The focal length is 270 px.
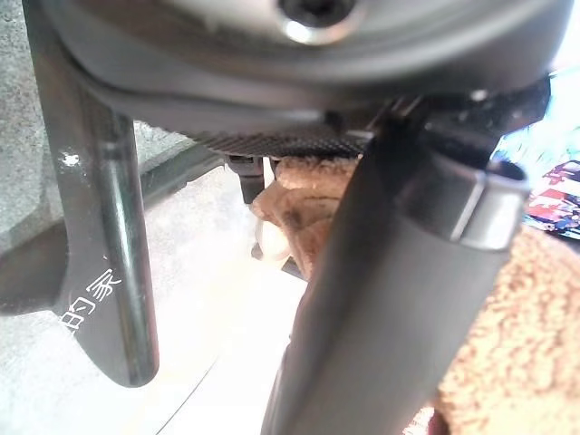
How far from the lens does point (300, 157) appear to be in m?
0.09

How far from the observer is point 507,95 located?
1.96 inches

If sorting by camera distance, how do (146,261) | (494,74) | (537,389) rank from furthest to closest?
(146,261) > (537,389) > (494,74)

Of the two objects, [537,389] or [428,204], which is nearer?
[428,204]

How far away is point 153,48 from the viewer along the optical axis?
0.04m

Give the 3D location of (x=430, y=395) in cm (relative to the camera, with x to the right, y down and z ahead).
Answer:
(2.9, 3.8, 6.2)

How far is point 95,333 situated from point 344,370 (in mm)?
290

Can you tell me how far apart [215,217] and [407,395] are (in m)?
0.78

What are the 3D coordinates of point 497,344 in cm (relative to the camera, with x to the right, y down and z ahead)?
(5.5, 3.3, 7.7)

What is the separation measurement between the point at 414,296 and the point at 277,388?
51mm

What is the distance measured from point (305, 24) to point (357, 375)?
67 mm

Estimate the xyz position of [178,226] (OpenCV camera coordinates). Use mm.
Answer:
(-312, -7, 687)

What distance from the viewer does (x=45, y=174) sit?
1.444 ft

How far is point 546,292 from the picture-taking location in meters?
0.08

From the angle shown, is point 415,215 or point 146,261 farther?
point 146,261

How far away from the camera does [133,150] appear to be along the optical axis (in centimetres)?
24.0

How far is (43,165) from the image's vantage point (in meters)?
0.43

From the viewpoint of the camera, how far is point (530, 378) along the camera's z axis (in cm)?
7.6

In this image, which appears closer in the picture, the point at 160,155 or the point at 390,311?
the point at 390,311

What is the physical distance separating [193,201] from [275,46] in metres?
0.71

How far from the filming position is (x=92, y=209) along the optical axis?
22.7cm

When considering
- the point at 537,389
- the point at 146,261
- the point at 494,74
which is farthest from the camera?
the point at 146,261
